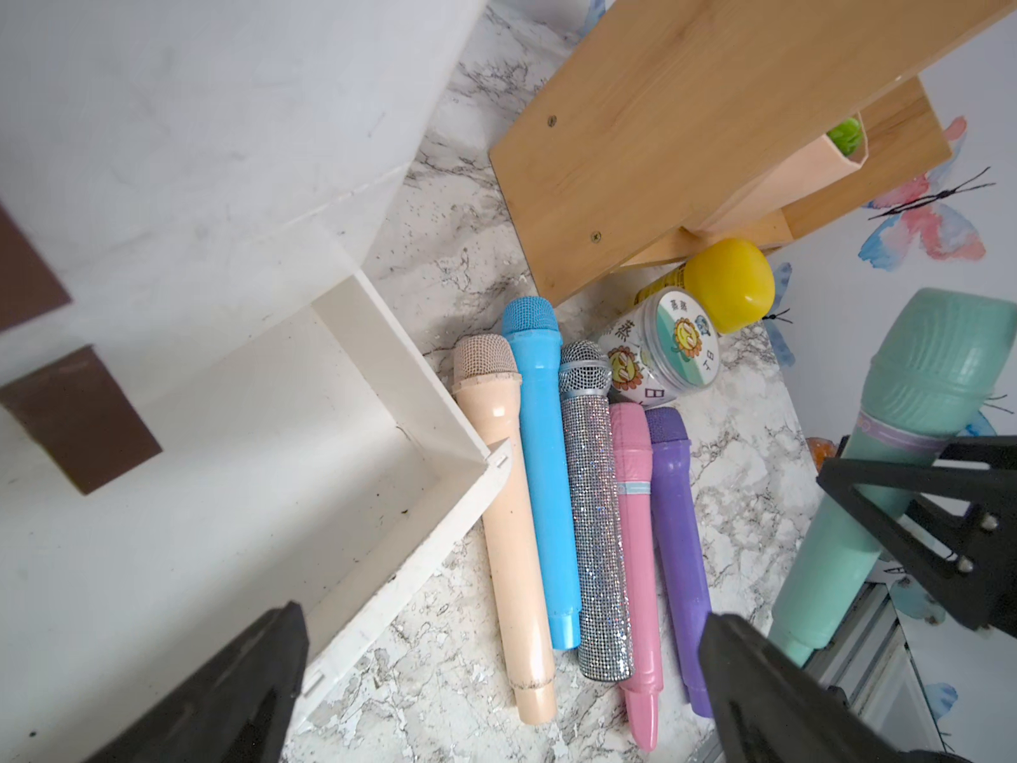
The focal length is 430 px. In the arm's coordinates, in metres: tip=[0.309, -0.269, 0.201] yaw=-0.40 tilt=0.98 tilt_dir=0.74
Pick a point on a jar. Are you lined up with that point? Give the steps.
Jar: pixel (666, 351)
Going straight down, the gripper lands at: (372, 605)
Gap right in the image: about 0.197 m
Gap up in the image: about 0.154 m
Image right, in the arm's axes = (cos(yaw), sin(yaw)) = (cos(-0.40), sin(-0.40)) = (0.921, -0.389)
Image up, in the arm's axes = (-sin(yaw), cos(yaw)) = (0.389, 0.921)
Move = gap right * image right + gap up * image up = 0.197 * (0.921, -0.389) + 0.154 * (0.389, 0.921) = (0.241, 0.065) m
Target = tip + move = (0.309, -0.269) + (0.241, 0.065) = (0.550, -0.204) m
Length of the move = sqrt(0.241^2 + 0.065^2) = 0.250 m
Lined up (within 0.02 m)? 0.250 >= 0.02, so no
